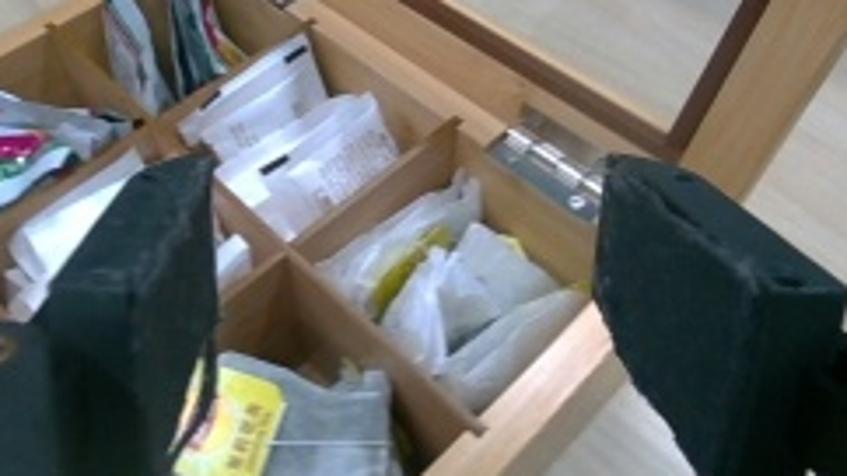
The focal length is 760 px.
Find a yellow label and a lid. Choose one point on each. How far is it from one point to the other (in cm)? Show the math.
Yellow label: pixel (225, 453), depth ≈ 19.1 cm
Lid: pixel (673, 29), depth ≈ 20.4 cm
Difference across the image ≈ 16.1 cm
Depth difference = 20.4 - 19.1 = 1.3 cm
Straight-line distance = √(difference across the image² + depth difference²) = √(16.1² + 1.3²) = 16.2 cm
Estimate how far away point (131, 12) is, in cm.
26.7
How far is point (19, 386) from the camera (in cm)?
6.1
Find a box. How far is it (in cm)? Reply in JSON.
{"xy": [495, 113], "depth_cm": 24.1}
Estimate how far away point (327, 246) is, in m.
0.221
